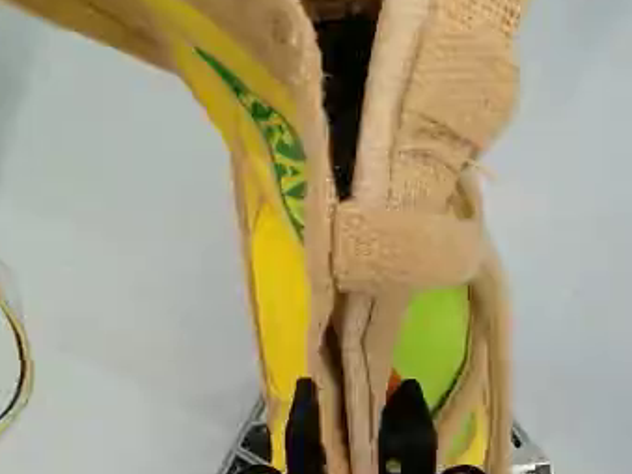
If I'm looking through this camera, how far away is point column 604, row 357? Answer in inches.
approximately 44.8 inches
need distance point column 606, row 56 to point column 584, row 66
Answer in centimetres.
approximately 5.9 centimetres
